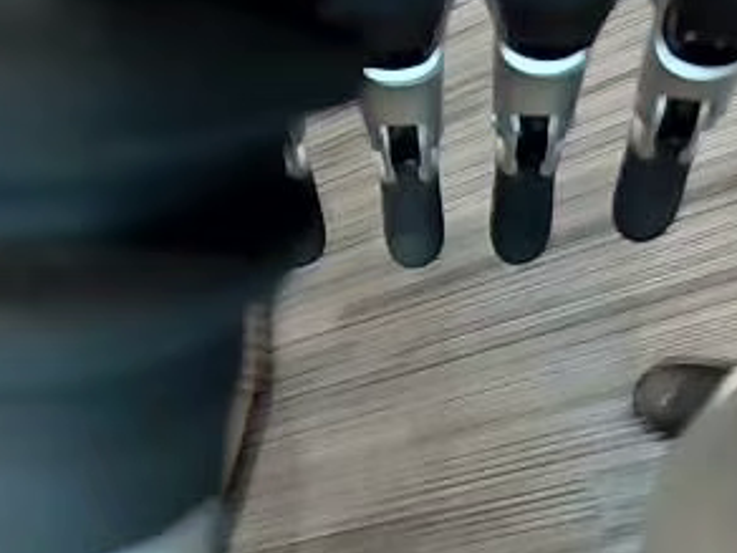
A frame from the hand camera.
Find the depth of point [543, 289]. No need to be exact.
592 millimetres

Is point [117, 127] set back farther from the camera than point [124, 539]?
nope

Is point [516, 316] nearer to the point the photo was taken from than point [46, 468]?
nope

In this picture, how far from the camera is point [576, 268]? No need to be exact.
585 millimetres

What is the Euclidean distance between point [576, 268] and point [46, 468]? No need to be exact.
549 millimetres

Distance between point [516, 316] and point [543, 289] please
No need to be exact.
28 millimetres

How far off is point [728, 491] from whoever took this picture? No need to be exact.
108 millimetres

